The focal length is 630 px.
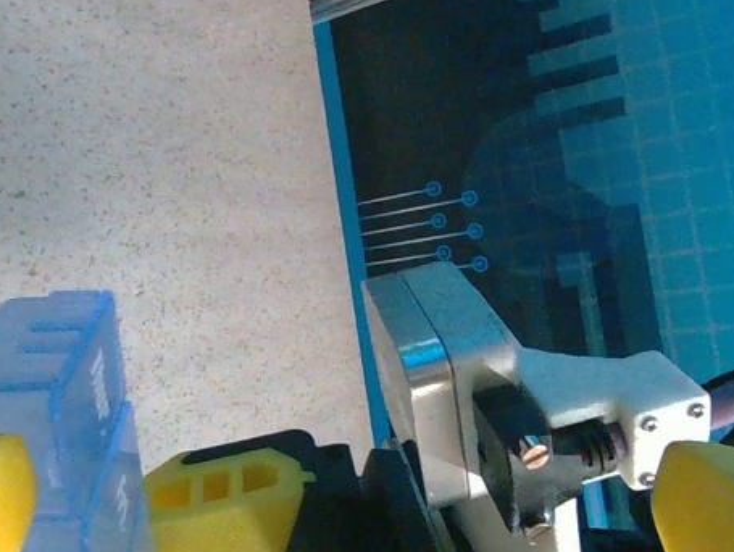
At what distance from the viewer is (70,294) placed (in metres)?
0.12

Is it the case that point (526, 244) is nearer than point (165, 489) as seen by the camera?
No

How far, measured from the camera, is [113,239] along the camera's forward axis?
39.4 centimetres

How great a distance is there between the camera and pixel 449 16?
2.280 ft

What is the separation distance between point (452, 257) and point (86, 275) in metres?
0.43

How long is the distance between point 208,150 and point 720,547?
0.47 m

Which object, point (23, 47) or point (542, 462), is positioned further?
point (23, 47)

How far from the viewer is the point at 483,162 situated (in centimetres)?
69.1

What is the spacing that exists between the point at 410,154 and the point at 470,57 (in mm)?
125

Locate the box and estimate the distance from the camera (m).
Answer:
(60, 436), 0.100 m

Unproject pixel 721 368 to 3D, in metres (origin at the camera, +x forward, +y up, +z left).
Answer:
(0.610, -0.086, -0.332)

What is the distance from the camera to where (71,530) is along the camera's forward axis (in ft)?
0.36

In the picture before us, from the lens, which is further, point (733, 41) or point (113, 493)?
point (733, 41)

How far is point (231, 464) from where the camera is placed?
0.18m

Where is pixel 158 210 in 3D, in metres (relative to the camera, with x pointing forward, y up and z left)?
(0.434, 0.046, 0.147)

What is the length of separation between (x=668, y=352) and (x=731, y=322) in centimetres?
6.2

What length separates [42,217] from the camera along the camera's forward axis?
347 millimetres

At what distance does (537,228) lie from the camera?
26.41 inches
